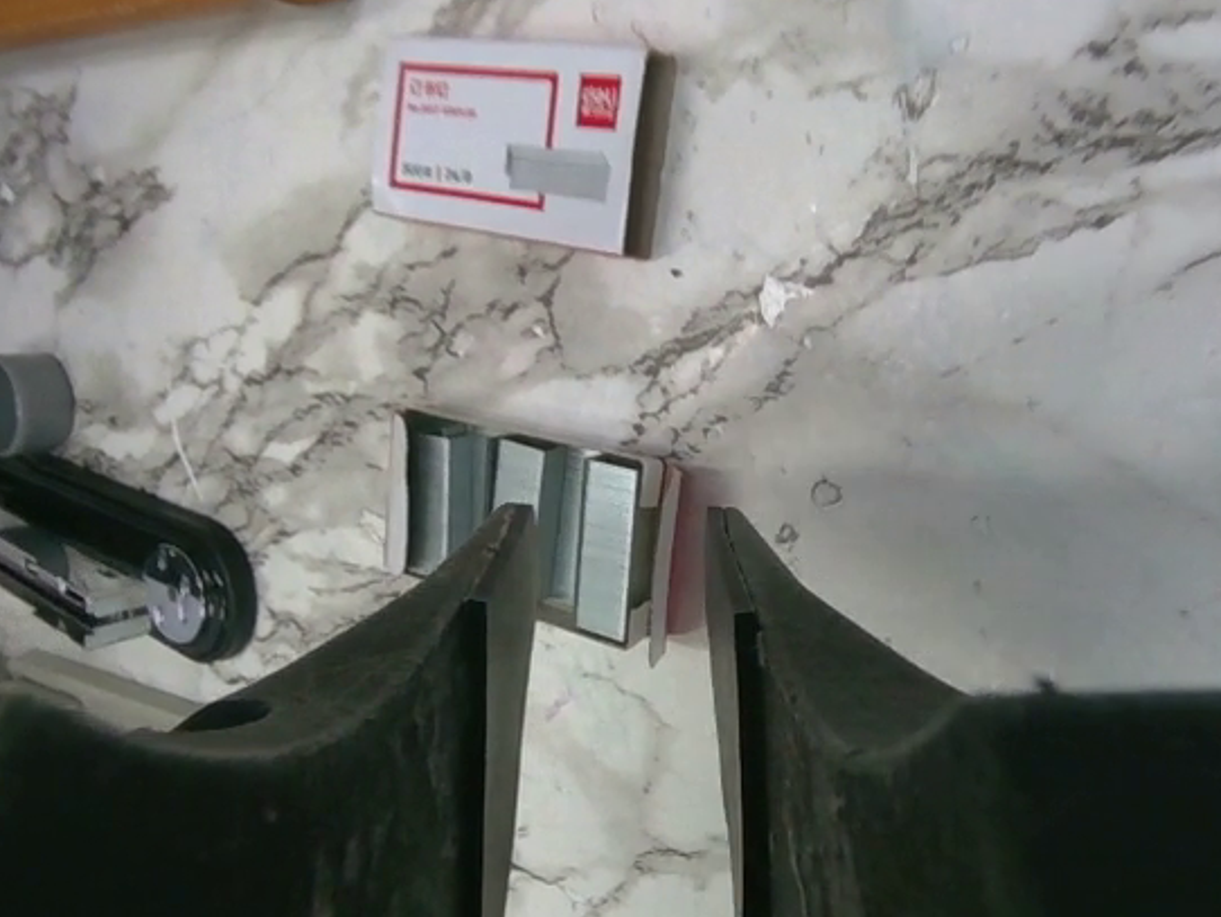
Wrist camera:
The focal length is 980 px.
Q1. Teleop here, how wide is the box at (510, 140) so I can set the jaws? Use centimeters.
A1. About 3.9 cm

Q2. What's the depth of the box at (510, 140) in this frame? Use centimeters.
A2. About 19.9 cm

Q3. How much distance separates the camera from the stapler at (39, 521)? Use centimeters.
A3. About 30.0 cm

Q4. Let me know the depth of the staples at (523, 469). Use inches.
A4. About 8.1 in

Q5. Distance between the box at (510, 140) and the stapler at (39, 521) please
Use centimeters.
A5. About 21.1 cm

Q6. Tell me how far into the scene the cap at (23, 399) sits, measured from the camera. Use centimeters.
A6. About 30.1 cm

